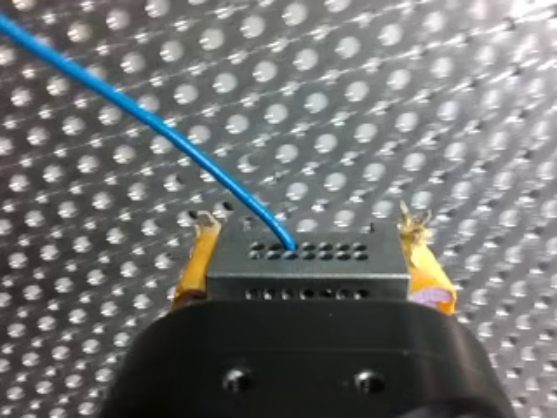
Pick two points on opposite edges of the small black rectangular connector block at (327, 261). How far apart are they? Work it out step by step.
Real span ≈ 4.1 cm
Opposite edges: (211, 261), (404, 261)
Apparent span = 404 - 211 = 193 px
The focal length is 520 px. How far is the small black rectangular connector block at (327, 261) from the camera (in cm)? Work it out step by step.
Distance = focal length × real span / apparent span = 520 × 4.1 / 193 = 11.0 cm
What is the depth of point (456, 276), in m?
0.288
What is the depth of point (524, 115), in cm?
25.7
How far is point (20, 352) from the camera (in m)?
0.311
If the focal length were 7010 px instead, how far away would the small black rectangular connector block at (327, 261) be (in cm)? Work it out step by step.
Distance = focal length × real span / apparent span = 7010 × 4.1 / 193 = 148.9 cm
